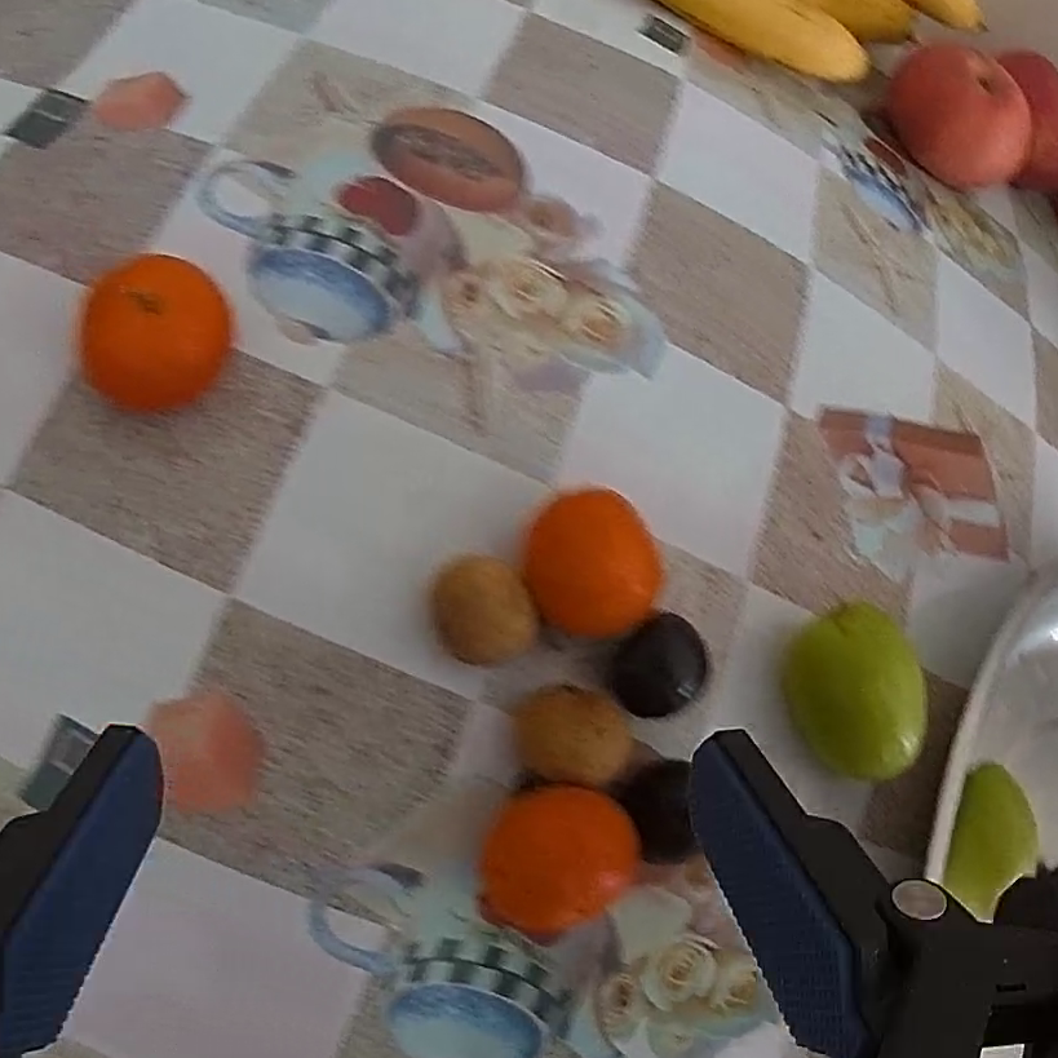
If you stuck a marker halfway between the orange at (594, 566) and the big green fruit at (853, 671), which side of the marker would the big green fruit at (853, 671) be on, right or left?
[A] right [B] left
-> A
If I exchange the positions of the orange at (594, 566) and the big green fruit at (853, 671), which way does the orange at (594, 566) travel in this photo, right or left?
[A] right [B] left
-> A
